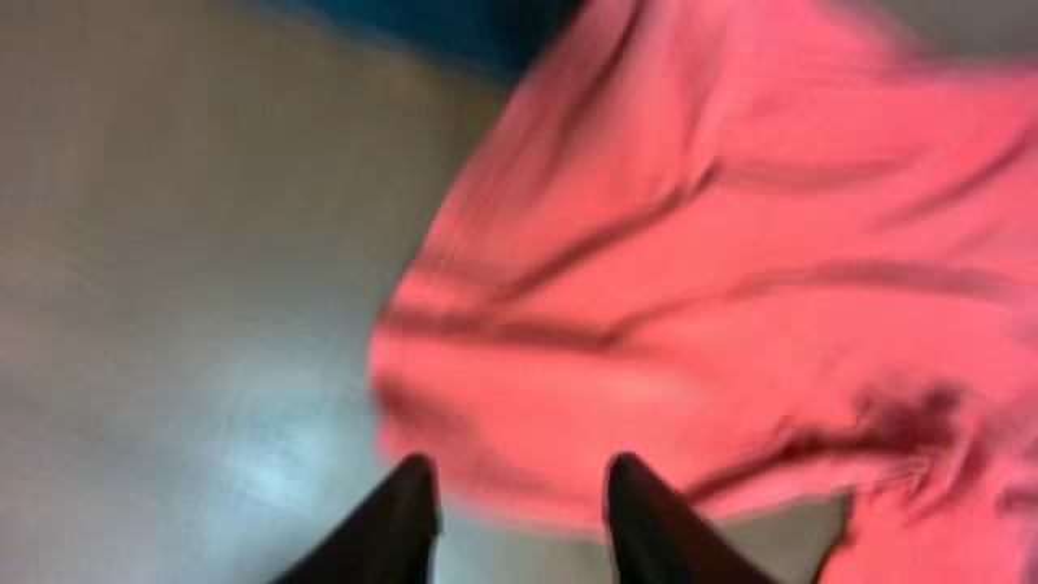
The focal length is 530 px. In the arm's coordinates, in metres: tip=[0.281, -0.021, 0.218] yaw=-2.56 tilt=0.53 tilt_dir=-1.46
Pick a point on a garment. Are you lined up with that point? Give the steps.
Garment: at (719, 289)
Spot straight below the gripper: (424, 350)
Error right in the image ≈ 0.197 m
Error up in the image ≈ 0.039 m
Image right, in the arm's axes = (cos(yaw), sin(yaw)) = (cos(-2.56), sin(-2.56)) = (-0.836, -0.549)
Image up, in the arm's axes = (-sin(yaw), cos(yaw)) = (0.549, -0.836)
Move = error right * image right + error up * image up = 0.197 * (-0.836, -0.549) + 0.039 * (0.549, -0.836) = (-0.143, -0.141) m
New position = tip + move = (0.281, -0.021) + (-0.143, -0.141) = (0.138, -0.162) m
Length of the move = sqrt((-0.143)^2 + (-0.141)^2) = 0.201 m
Lined up (within 0.02 m)? 0.201 >= 0.02, so no
